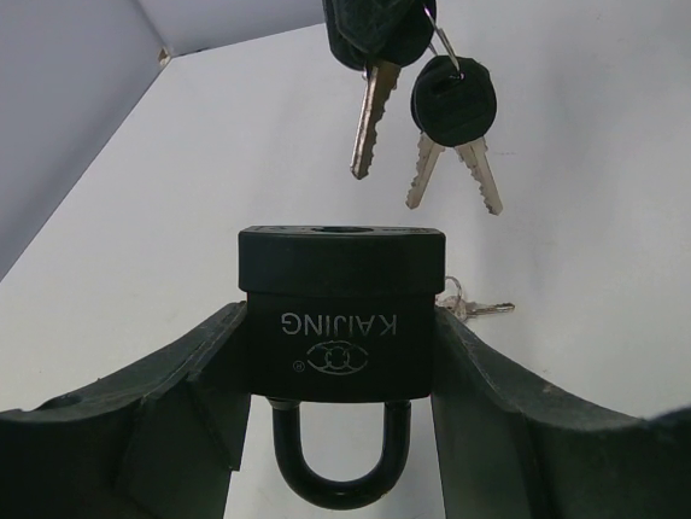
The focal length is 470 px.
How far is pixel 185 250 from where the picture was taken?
0.414 metres

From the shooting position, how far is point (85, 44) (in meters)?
0.633

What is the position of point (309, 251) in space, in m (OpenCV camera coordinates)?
(-0.009, -0.002, 0.121)

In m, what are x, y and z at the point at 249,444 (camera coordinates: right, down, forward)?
(-0.057, 0.109, 0.279)

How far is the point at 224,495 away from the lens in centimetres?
11.3

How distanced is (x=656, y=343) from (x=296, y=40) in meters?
0.548

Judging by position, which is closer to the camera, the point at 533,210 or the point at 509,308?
the point at 509,308

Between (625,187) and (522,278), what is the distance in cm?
9.7

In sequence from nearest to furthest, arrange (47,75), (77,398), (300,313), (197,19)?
(77,398) → (300,313) → (47,75) → (197,19)

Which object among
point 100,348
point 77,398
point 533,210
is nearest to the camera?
point 77,398

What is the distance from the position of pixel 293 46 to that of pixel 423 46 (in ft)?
1.705

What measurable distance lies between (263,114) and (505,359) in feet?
1.555

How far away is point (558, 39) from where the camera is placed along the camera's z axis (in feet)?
1.413

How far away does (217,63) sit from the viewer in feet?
2.136

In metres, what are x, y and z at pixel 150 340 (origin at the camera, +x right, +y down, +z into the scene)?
(-0.148, 0.062, 0.359)

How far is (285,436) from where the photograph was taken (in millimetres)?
142

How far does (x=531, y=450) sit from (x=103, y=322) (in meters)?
0.401

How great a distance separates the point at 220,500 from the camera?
4.24 inches

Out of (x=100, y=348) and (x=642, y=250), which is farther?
(x=100, y=348)

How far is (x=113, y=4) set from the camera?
2.229 ft

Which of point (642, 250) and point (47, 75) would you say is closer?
point (642, 250)

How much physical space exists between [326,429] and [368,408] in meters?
0.027

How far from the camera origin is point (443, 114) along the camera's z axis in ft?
0.514
